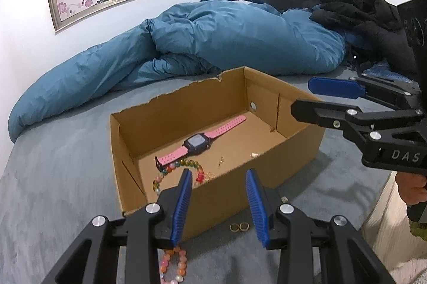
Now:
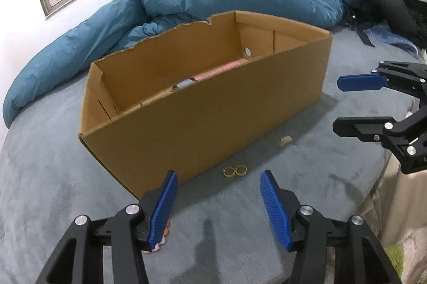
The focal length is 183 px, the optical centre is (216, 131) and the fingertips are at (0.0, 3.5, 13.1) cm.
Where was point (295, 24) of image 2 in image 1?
[300, 91]
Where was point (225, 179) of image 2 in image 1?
[231, 233]
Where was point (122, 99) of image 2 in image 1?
[137, 148]
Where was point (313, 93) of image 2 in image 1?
[310, 156]
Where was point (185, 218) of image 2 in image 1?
[198, 263]
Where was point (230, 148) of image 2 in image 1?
[236, 209]
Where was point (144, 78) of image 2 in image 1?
[158, 130]
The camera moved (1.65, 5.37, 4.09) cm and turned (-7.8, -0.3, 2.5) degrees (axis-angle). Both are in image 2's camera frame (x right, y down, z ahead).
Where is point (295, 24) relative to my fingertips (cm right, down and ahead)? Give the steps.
Same point in image 1: (300, 91)
Lens distortion: too large to triangulate
Depth by eye ≈ 22.3 cm
Right of the camera ≈ 11.9 cm
Down from the camera ≈ -16.1 cm
Offset = (right, down, depth) - fingertips = (11.9, -16.1, 22.3) - (0.0, 3.5, 13.1) = (11.9, -19.6, 9.2) cm
Between the fingers? no
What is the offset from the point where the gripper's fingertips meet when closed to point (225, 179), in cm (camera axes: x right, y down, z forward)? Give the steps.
Same point in image 1: (231, 233)
Lens distortion: too large to triangulate
Depth by eye ≈ 19.2 cm
Right of the camera = (x - centre x) * depth / focal length = (225 - 216) * 19.2 / 183 = 0.9 cm
Down from the camera = (y - centre y) * depth / focal length = (179 - 131) * 19.2 / 183 = 5.0 cm
Offset = (right, down, depth) - fingertips = (0.9, 5.0, 19.2) - (0.0, 3.5, 13.1) = (0.9, 1.5, 6.1) cm
Between the fingers? no
